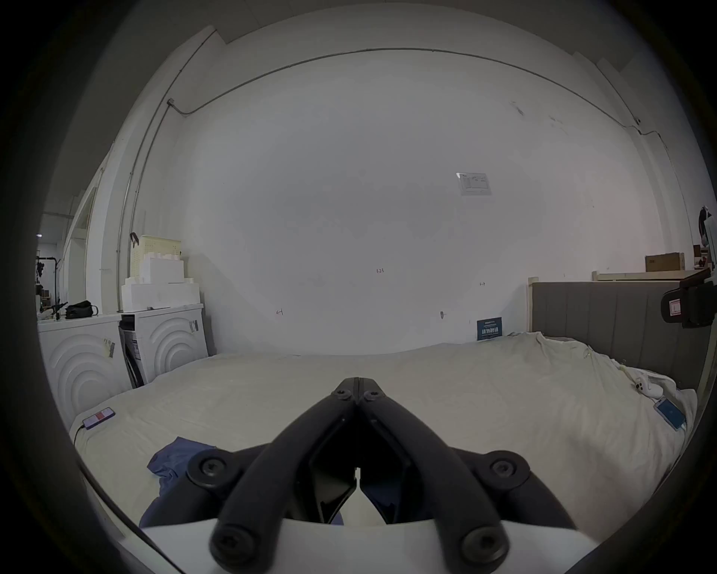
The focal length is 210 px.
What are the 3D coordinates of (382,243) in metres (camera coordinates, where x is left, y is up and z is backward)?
(-0.133, 0.256, -1.200)

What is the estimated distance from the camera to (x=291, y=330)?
1266 mm

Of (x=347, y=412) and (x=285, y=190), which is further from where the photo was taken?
(x=285, y=190)

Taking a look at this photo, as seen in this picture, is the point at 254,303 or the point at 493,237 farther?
the point at 254,303

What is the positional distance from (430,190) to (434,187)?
3.8 cm

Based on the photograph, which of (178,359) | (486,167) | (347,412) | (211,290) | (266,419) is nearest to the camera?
(347,412)

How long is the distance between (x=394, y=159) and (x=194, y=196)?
5.487ft

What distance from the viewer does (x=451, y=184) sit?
1144 millimetres

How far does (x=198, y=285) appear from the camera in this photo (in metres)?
1.273

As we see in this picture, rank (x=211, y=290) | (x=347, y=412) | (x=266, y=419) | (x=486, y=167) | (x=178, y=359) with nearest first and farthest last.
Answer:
(x=347, y=412), (x=266, y=419), (x=178, y=359), (x=486, y=167), (x=211, y=290)

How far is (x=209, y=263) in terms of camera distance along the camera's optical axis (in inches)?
52.85

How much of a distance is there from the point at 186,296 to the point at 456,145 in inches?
82.43

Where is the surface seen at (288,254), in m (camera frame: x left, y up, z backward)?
(0.444, 0.210, -1.265)

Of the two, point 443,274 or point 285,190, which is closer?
point 443,274

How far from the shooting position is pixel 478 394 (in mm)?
550

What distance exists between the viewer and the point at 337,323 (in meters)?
1.232

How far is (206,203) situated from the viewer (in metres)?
1.344

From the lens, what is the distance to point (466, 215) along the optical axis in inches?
44.86

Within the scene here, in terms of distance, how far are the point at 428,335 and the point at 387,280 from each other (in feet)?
1.330

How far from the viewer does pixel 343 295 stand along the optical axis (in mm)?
1228

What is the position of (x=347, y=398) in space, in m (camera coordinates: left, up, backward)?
(0.005, -0.050, -0.087)

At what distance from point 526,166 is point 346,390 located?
1834mm

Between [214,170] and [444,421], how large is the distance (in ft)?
7.101
